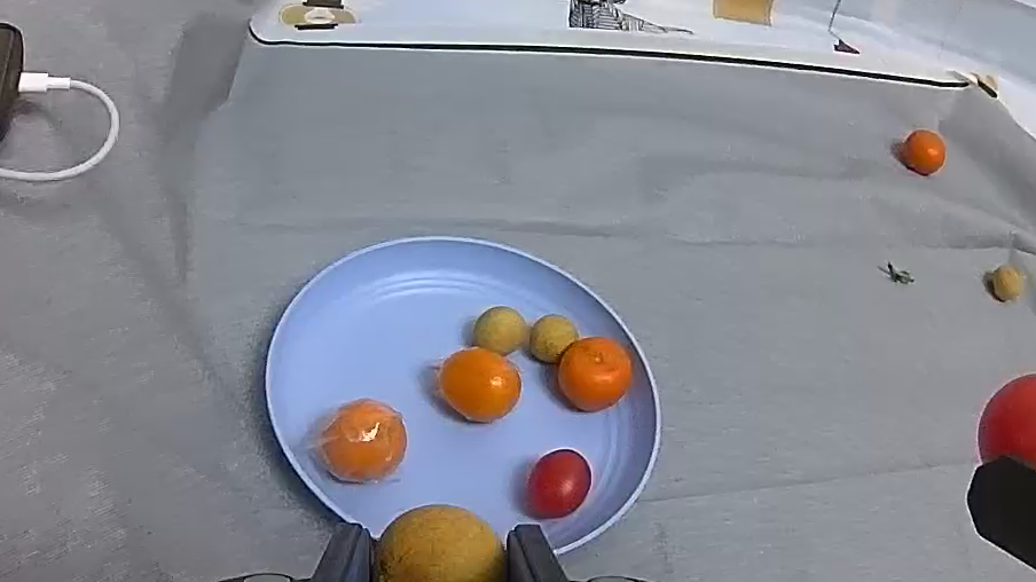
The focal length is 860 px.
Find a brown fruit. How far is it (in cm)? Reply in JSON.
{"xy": [439, 579], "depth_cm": 12.7}
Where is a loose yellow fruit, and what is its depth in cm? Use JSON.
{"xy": [1006, 282], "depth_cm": 56.2}
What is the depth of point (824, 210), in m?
0.59
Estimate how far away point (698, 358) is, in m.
0.49
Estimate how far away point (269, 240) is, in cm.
48.6
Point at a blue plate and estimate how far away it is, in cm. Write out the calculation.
Location: (330, 319)
Edge pixels: (263, 366), (661, 413)
Size in pixels = sqrt((661 - 263)**2 + (413 - 366)**2) = 401 px
Actual size ~ 20.1 cm
Distance = focal length * actual size / size in pixels = 860 * 20.1 / 401 = 43.1 cm
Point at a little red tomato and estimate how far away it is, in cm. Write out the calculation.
Location: (559, 481)
Edge pixels: (551, 519), (565, 449)
Size in pixels = sqrt((565 - 551)**2 + (519 - 449)**2) = 71 px
Actual size ~ 3.4 cm
Distance = focal length * actual size / size in pixels = 860 * 3.4 / 71 = 41.2 cm
